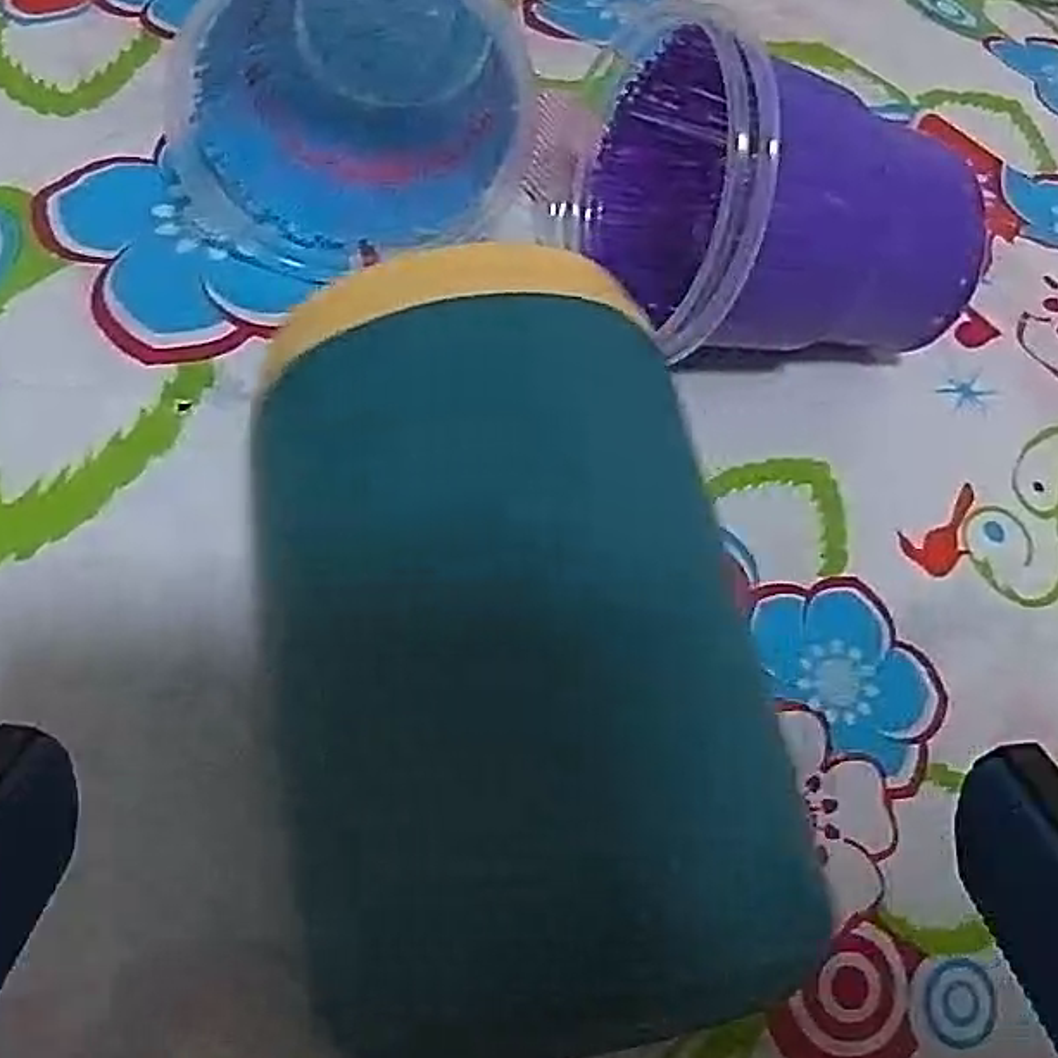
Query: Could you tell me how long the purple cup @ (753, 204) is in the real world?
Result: I'd put the purple cup @ (753, 204) at 0.093 meters.
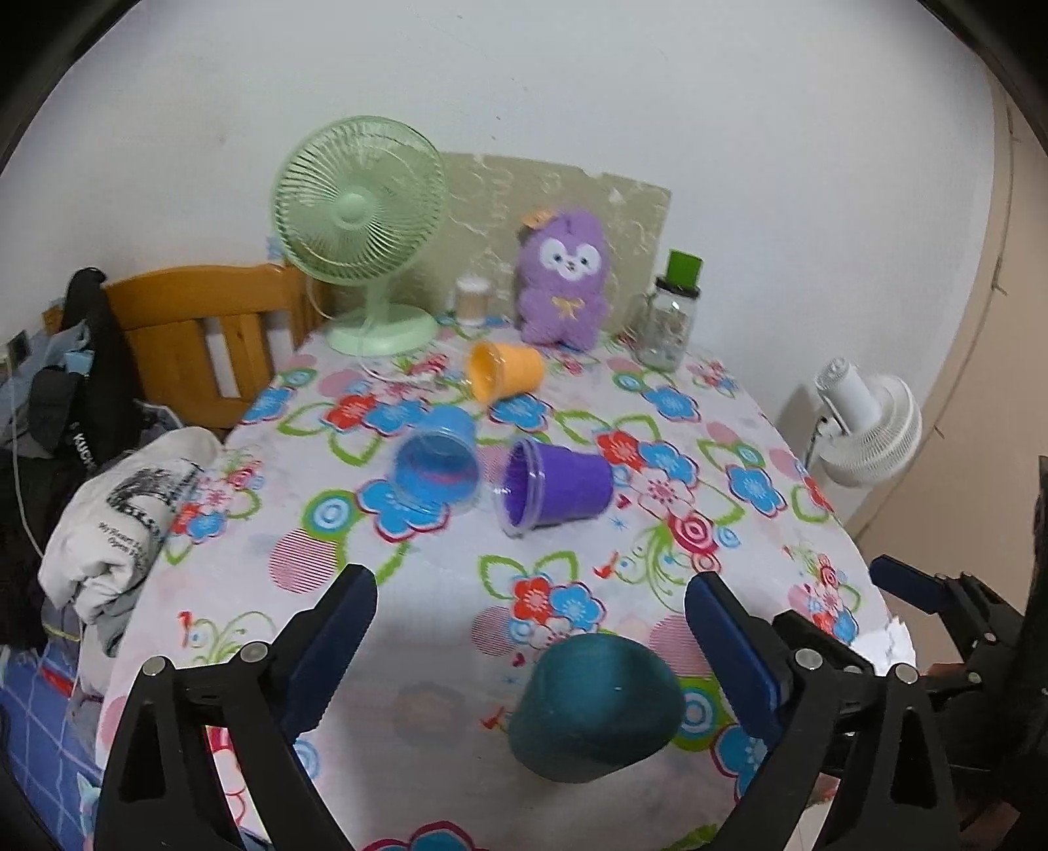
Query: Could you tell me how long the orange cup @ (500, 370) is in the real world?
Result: I'd put the orange cup @ (500, 370) at 0.089 meters.
